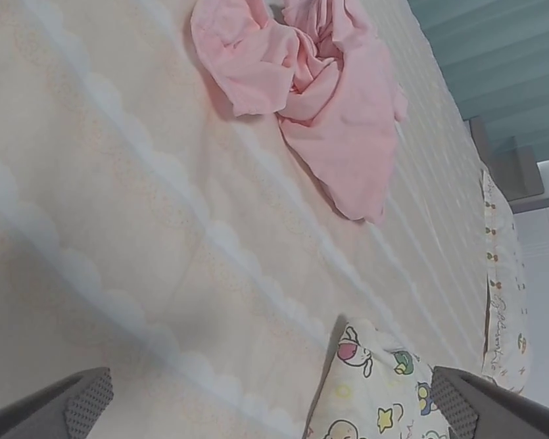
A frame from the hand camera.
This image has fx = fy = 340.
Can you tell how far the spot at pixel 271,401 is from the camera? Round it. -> 22 cm.
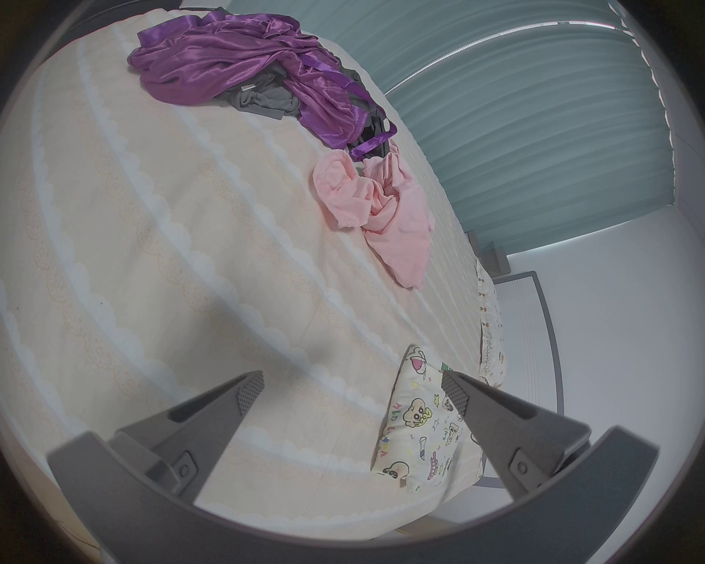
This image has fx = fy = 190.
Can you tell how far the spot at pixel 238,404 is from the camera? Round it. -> 7 cm.
